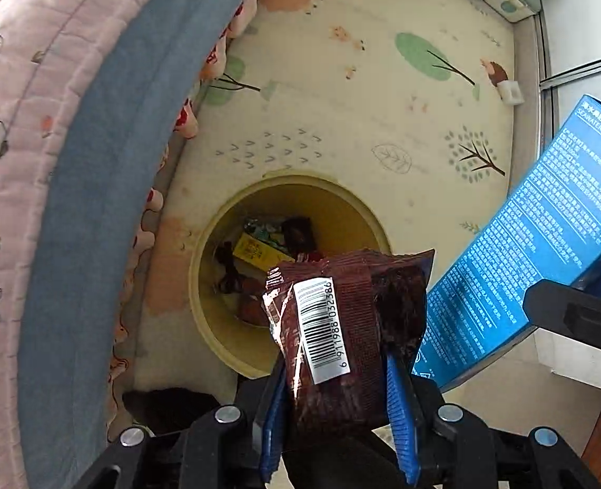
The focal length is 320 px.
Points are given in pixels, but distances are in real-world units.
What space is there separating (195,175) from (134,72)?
40.4cm

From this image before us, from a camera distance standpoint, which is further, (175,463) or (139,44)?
(139,44)

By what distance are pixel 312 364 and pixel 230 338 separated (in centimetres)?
40.7

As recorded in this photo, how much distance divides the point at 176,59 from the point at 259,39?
1.456 feet

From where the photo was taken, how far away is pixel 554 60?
0.73 meters

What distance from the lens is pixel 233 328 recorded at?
1.837ft

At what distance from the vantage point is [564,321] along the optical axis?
0.282 feet

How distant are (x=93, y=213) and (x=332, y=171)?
53.4 cm

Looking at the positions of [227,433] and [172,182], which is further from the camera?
[172,182]

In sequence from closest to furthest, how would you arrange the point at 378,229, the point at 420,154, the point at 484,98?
1. the point at 378,229
2. the point at 420,154
3. the point at 484,98

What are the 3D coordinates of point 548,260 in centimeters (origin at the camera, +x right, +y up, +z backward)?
(9.2, -0.4, -9.6)

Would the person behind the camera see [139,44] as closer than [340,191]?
Yes

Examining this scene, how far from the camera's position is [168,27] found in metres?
0.26

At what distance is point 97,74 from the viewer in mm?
183

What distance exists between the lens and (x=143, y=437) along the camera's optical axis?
65mm

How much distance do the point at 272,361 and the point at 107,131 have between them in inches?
14.88

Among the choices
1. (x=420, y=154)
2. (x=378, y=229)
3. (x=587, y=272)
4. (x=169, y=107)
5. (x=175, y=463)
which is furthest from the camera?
(x=420, y=154)

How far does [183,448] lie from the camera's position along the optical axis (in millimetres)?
67

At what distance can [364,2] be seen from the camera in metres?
0.73

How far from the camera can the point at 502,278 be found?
0.368 ft

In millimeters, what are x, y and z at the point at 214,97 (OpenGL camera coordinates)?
(-194, 323, -647)

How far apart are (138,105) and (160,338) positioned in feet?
1.62

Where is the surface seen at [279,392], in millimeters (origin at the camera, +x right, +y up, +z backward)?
(-7, -43, -89)
